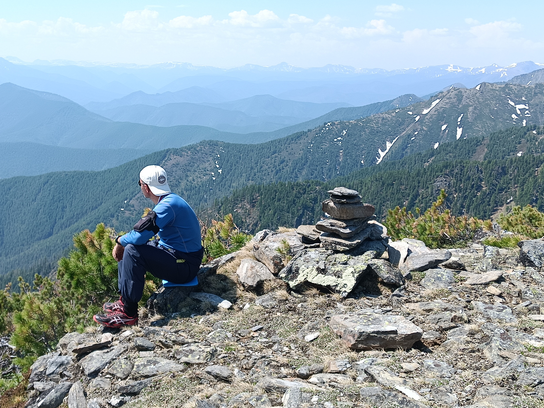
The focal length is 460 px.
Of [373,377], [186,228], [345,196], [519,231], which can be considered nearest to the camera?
[373,377]

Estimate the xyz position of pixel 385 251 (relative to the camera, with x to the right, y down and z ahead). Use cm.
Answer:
(262, 112, 1144)

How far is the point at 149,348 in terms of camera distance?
7359mm

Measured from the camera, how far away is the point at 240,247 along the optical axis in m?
13.1

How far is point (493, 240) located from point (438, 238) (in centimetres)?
158

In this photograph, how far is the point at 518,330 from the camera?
7.92 meters

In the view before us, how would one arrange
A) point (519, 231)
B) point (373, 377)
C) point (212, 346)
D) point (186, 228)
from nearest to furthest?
point (373, 377) < point (212, 346) < point (186, 228) < point (519, 231)

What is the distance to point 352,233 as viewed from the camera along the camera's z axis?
10.7 m

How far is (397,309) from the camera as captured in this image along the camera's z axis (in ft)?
29.2

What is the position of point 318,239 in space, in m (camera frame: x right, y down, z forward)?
(1.06, 0.85, 11.20)

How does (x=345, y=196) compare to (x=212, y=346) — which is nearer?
(x=212, y=346)

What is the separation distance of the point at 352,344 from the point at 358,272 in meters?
2.84

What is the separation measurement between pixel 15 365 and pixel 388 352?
28.6ft

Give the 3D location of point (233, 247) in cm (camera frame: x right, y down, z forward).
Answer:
(-116, 125, 1335)

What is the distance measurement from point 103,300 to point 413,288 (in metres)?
6.94

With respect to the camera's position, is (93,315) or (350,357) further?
(93,315)

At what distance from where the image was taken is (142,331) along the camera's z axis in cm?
801

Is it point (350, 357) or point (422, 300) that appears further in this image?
point (422, 300)

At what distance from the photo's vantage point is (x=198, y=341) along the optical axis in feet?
25.4

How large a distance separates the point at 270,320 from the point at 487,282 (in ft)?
15.5

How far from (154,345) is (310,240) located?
5070mm

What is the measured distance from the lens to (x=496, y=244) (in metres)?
14.4

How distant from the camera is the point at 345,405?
5156mm
